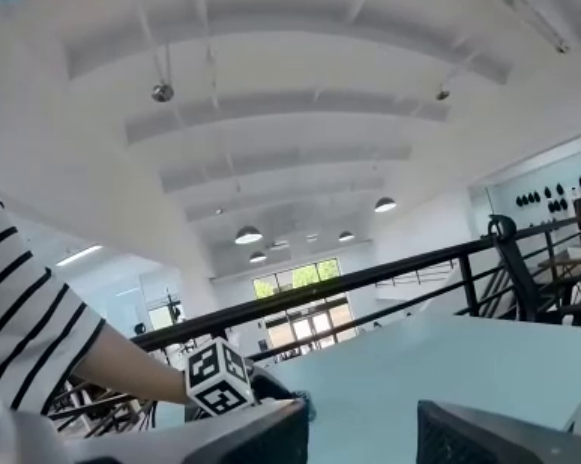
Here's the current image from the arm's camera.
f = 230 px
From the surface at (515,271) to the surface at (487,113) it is 4.11 m.
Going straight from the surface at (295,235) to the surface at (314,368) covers 5.54 m.
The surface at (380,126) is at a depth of 4.28 m.
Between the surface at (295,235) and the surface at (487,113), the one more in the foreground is the surface at (487,113).
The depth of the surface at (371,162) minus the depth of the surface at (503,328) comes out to 4.70 m.
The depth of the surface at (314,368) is 0.68 m.
